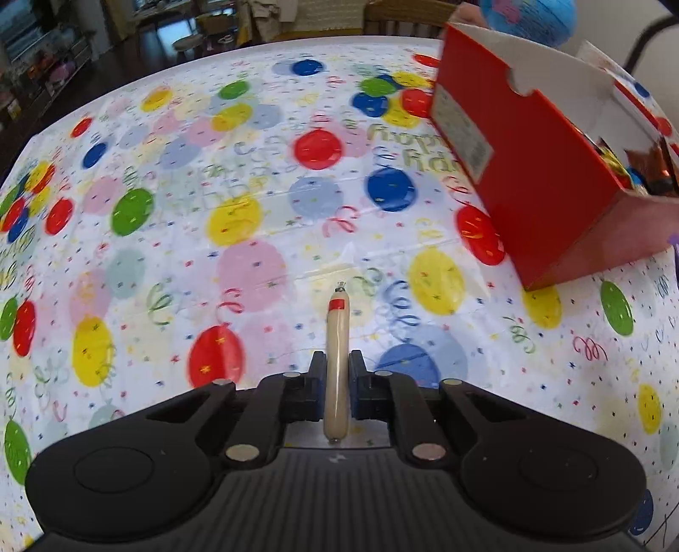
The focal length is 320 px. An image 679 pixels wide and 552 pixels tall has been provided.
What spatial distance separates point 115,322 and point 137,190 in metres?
0.12

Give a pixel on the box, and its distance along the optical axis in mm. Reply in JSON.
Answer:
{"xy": [547, 204], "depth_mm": 159}

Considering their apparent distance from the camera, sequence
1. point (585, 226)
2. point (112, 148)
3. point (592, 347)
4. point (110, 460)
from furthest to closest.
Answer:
point (112, 148) > point (592, 347) > point (585, 226) > point (110, 460)

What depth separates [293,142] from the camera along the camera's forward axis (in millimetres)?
256

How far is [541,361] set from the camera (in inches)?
6.75

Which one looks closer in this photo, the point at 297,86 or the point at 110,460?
the point at 110,460

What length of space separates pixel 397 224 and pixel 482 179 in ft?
0.28

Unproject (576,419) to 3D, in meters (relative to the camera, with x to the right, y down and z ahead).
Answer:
(0.160, 0.091, 0.152)

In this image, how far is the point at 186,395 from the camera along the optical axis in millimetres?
87

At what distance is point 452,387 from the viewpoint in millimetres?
93

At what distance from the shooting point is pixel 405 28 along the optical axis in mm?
631

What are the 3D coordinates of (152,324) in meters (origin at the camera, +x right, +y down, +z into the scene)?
(-0.116, 0.026, 0.177)

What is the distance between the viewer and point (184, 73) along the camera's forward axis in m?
0.34

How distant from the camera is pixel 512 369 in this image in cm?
17.0

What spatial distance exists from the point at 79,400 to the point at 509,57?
0.46 metres

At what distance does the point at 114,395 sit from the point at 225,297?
99mm

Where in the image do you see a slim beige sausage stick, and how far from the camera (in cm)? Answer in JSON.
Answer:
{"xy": [337, 327], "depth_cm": 16.4}

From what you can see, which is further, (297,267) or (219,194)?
(219,194)

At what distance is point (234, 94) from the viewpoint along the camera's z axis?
0.991ft
